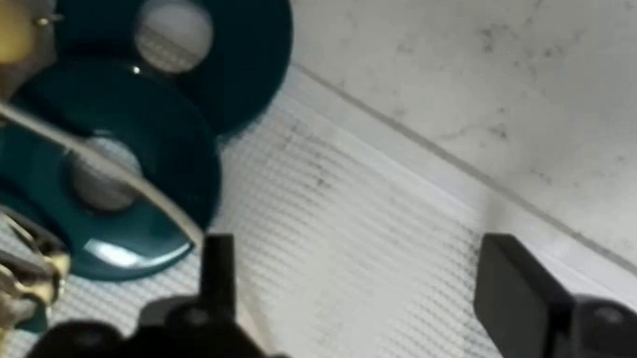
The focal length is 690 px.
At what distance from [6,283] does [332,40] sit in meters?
0.101

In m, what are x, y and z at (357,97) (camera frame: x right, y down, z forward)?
(0.009, -0.020, 0.174)

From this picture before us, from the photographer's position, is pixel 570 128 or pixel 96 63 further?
pixel 570 128

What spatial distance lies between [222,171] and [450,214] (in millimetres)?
59

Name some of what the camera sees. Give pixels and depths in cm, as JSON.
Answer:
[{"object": "counter", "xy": [562, 28], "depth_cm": 17.7}]

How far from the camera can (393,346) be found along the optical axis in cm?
18.3

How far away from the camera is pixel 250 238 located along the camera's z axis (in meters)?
0.175

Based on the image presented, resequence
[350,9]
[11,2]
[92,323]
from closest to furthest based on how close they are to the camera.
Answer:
[92,323] → [11,2] → [350,9]

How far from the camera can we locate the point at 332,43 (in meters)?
0.172

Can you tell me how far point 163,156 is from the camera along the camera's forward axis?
15.9 cm

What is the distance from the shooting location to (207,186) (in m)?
0.164

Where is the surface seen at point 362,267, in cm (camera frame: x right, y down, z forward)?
(1.1, 2.3, 17.9)

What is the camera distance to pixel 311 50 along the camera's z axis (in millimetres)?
172

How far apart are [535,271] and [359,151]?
0.051m

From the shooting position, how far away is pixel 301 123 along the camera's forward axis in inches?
6.82

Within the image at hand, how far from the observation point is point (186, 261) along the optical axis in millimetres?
173

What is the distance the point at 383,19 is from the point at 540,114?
0.046 meters

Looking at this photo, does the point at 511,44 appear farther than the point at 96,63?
Yes
